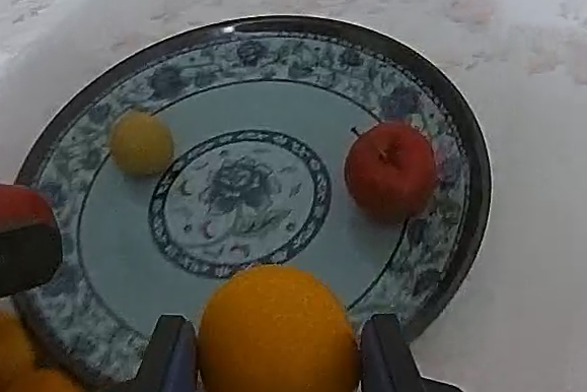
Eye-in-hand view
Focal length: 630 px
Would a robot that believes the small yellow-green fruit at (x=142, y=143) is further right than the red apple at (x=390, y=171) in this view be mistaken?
yes
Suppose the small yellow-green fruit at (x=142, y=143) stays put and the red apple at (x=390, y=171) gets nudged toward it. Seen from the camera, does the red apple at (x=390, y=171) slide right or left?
left
